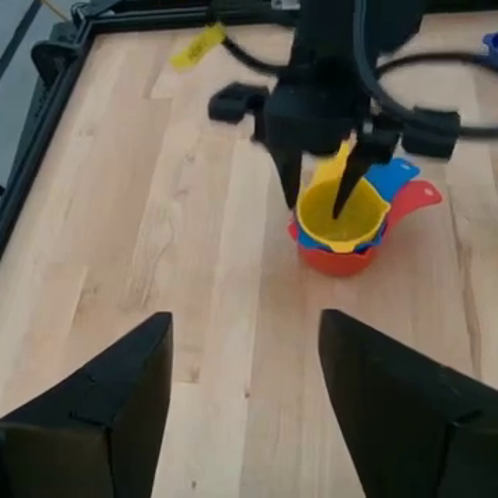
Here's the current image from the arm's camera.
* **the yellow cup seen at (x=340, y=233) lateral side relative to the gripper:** right
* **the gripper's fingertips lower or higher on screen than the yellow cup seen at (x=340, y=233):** lower
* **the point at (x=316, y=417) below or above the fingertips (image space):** below
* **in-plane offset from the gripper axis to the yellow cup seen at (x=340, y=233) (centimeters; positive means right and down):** 12, 7
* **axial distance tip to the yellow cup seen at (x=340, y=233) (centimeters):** 31
